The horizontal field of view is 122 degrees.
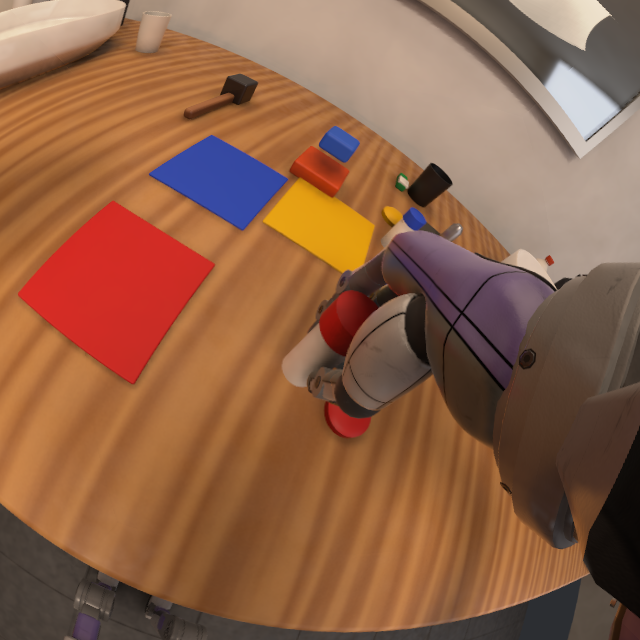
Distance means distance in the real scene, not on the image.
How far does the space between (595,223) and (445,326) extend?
3.826ft

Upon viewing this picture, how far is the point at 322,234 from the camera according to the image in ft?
1.234

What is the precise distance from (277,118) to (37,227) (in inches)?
18.21

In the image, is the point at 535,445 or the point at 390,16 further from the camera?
the point at 390,16

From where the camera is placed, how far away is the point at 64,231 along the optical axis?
20.7cm

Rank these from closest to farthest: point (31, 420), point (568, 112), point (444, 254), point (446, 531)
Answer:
1. point (444, 254)
2. point (31, 420)
3. point (446, 531)
4. point (568, 112)

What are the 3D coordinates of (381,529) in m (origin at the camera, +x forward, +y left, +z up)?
(0.239, -0.060, -0.205)

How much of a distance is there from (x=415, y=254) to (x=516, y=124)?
90.3 cm

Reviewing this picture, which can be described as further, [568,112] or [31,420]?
[568,112]

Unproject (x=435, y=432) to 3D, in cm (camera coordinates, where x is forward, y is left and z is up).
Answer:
(32.9, -14.1, -13.7)

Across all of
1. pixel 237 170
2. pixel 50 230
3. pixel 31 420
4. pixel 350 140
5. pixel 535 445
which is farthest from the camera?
pixel 350 140

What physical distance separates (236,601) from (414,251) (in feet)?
0.873

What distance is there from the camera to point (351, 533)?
0.225 metres

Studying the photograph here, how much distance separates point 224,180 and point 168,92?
0.897 ft

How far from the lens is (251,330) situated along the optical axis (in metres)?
0.271

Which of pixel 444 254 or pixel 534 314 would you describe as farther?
pixel 444 254

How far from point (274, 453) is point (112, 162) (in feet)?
1.209

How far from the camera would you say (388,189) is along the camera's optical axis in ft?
1.819

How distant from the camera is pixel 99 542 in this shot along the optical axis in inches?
5.05

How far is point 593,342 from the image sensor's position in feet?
0.104

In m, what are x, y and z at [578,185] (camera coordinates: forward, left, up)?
(0.637, -0.827, 0.430)

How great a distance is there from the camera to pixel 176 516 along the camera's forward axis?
168 mm

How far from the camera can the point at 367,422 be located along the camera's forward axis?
0.274m
